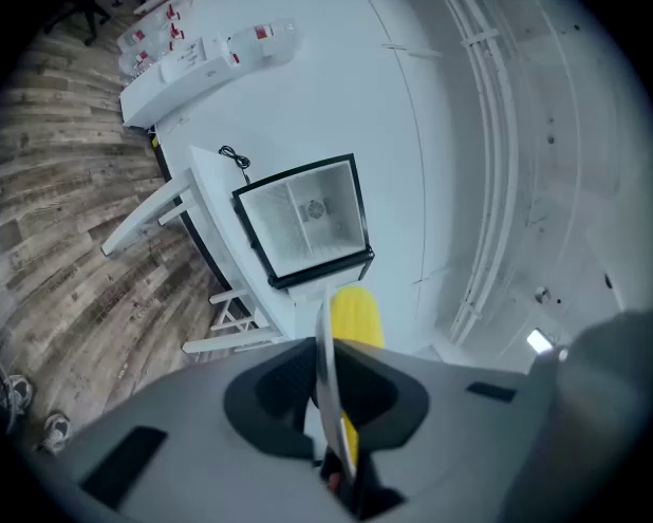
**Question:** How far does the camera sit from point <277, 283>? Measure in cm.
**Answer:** ~67 centimetres

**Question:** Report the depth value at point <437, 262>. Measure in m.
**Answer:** ~1.80 metres

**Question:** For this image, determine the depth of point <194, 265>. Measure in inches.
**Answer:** ~42 inches

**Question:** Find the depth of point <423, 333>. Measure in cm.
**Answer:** ~266 centimetres

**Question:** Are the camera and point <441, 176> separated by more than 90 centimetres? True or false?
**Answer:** True

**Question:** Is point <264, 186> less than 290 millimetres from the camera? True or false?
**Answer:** False

